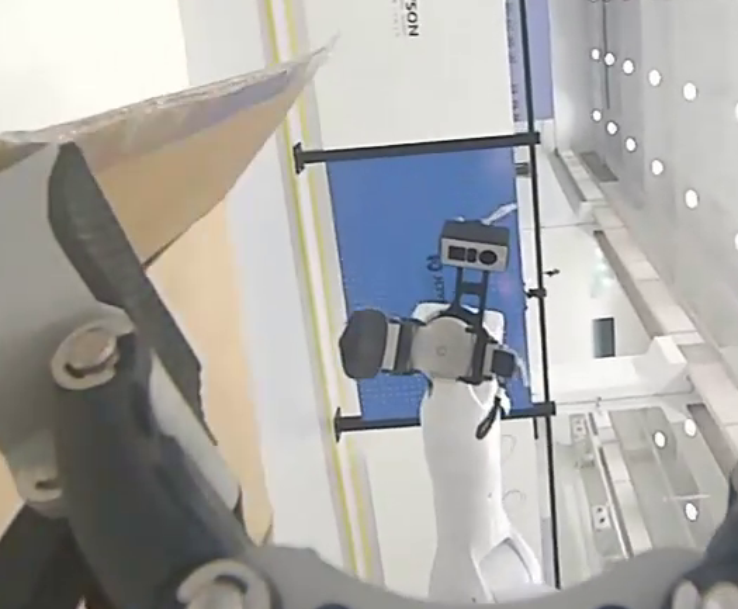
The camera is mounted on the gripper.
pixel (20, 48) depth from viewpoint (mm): 463
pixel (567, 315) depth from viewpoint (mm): 6874
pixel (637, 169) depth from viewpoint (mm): 7180
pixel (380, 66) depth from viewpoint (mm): 2920
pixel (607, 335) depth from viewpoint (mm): 6847
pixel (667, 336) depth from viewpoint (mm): 6541
